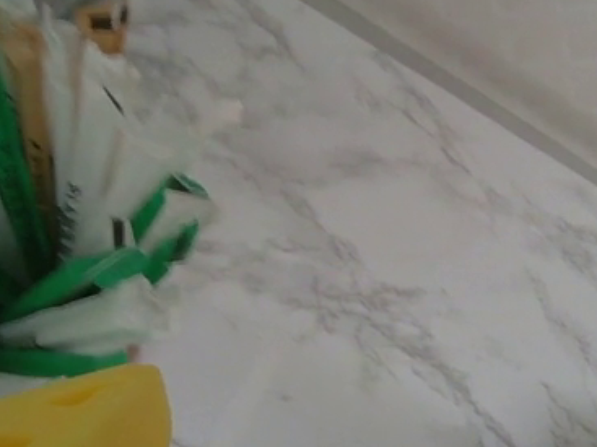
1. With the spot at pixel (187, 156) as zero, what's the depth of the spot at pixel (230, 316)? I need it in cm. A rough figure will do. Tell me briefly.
The spot at pixel (230, 316) sits 19 centimetres further back.
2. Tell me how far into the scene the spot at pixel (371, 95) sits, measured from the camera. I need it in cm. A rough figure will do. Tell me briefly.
It's roughly 49 centimetres from the lens.
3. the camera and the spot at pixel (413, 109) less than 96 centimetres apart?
yes
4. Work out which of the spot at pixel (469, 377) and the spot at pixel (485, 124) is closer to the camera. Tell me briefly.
Should be the spot at pixel (469, 377).
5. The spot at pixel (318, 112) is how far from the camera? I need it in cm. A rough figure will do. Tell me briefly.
Its depth is about 47 centimetres.
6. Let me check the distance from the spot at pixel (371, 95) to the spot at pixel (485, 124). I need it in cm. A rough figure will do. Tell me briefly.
Estimated: 10 centimetres.
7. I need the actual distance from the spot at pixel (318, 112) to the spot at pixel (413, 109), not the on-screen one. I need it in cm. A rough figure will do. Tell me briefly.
It's about 8 centimetres.
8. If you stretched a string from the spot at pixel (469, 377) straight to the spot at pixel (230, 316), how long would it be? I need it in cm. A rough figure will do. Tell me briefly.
approx 16 centimetres
